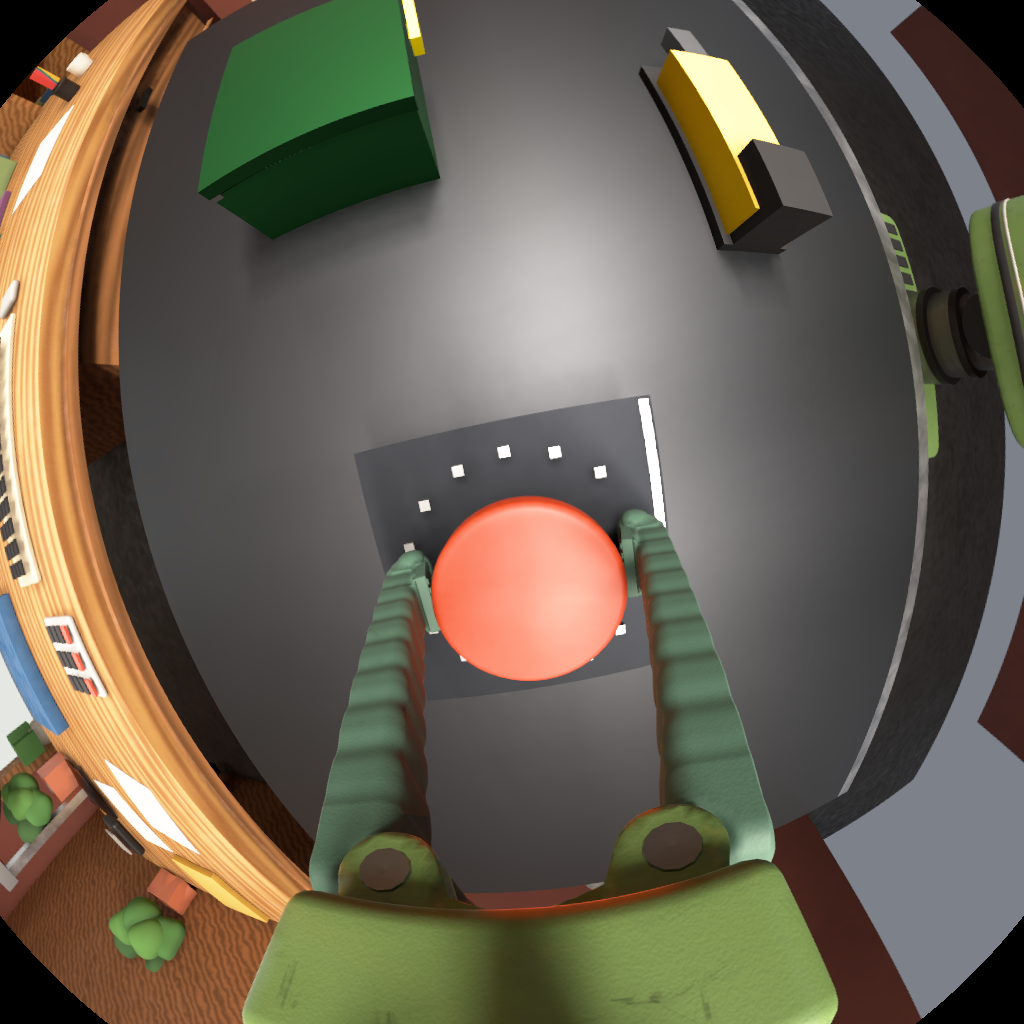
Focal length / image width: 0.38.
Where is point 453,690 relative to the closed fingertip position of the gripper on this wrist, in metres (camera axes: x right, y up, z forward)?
(-0.050, -0.096, 0.026)

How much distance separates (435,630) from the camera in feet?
0.658

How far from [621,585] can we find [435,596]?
92 millimetres

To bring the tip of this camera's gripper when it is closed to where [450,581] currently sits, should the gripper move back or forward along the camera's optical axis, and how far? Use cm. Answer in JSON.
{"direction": "back", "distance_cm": 4.3}

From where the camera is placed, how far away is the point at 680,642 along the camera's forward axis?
0.325 feet

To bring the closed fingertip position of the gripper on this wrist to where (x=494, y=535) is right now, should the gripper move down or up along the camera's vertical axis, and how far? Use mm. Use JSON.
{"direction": "up", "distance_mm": 20}

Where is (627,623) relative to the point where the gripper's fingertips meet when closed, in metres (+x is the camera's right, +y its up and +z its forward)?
(0.067, -0.042, 0.012)

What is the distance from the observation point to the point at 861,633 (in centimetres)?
31.9

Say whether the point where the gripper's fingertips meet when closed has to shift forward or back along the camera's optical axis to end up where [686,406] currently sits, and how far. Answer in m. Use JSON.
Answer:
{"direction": "forward", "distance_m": 0.045}

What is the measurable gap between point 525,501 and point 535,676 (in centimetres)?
9.5

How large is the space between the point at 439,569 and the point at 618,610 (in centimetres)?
9.2

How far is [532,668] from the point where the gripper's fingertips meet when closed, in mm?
62

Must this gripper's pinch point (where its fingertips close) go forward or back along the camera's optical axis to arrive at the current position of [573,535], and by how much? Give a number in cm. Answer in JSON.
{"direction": "back", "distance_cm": 4.9}

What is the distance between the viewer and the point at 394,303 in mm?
263

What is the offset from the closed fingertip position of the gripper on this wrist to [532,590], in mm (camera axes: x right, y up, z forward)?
(1, -7, -43)

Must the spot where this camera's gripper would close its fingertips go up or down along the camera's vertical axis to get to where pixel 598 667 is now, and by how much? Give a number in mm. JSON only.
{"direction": "down", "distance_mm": 76}

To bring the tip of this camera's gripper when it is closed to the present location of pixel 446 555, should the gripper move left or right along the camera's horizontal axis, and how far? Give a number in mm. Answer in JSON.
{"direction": "left", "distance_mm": 40}

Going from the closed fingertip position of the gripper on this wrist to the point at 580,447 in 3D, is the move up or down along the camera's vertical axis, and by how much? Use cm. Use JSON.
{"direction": "up", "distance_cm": 6.8}

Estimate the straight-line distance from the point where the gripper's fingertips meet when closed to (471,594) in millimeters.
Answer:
52

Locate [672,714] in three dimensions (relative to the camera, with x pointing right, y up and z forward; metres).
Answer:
(0.036, -0.045, 0.074)
